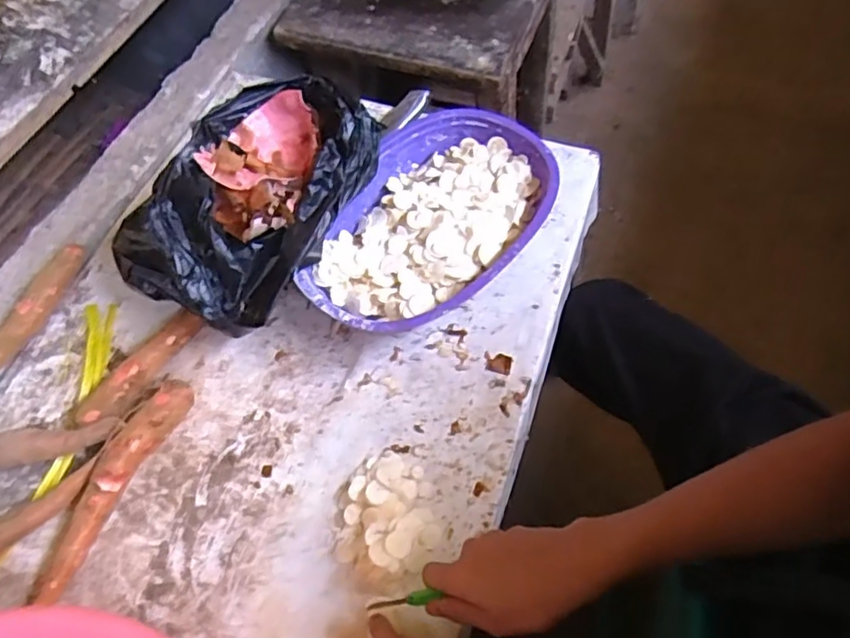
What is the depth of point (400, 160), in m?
0.640
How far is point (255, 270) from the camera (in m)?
0.605
